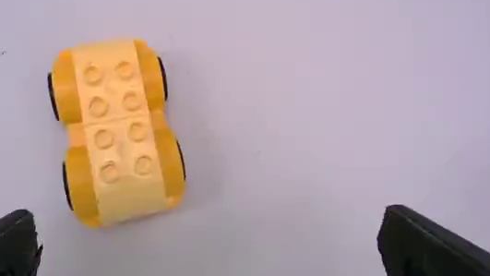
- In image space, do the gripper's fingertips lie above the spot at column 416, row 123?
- No
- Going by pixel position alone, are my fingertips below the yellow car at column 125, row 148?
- Yes
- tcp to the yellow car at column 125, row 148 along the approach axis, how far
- ~0.072 m
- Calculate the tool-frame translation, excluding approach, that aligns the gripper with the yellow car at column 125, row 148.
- Left: 0.040 m, down: 0.024 m
